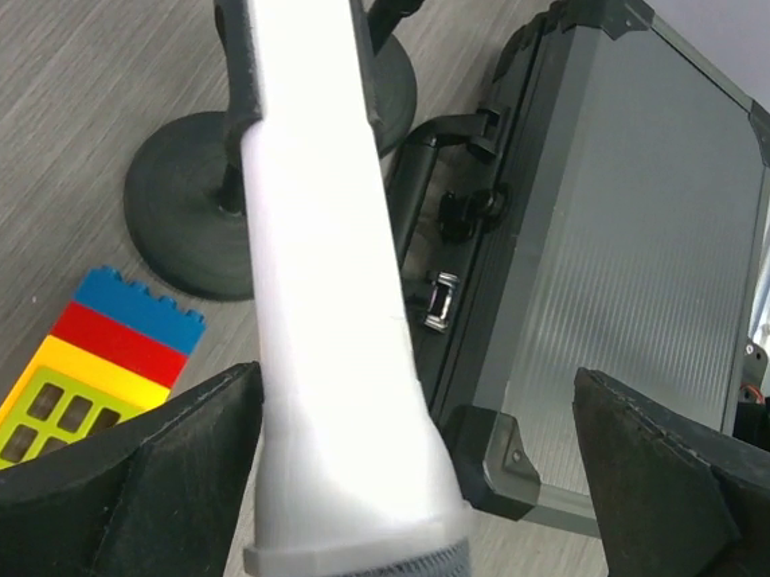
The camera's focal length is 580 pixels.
With x increasing to the right across the image, is the x-coordinate of the yellow block at (63, 358) greater than that of the white microphone at (356, 554)? no
If only the left half of the picture were kept, would the yellow block at (63, 358) be cropped out? no
With equal real widths, which would appear wider in the image: the white microphone at (356, 554) or the yellow block at (63, 358)? the white microphone
